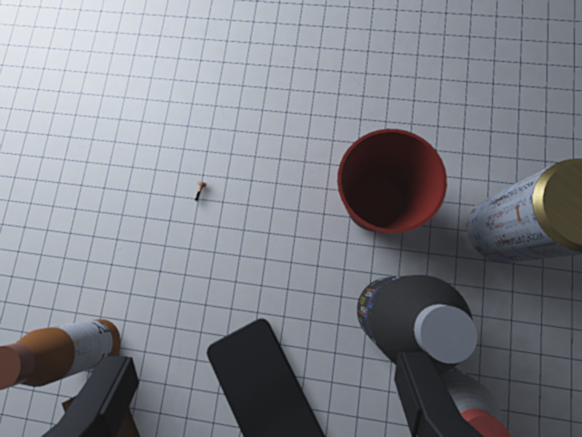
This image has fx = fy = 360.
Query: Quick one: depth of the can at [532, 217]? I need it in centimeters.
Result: 25
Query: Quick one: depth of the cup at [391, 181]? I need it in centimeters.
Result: 38
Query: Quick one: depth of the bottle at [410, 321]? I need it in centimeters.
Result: 22
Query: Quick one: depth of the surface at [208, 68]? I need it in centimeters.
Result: 42
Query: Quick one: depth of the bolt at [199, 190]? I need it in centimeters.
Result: 39
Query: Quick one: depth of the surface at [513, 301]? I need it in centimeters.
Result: 35
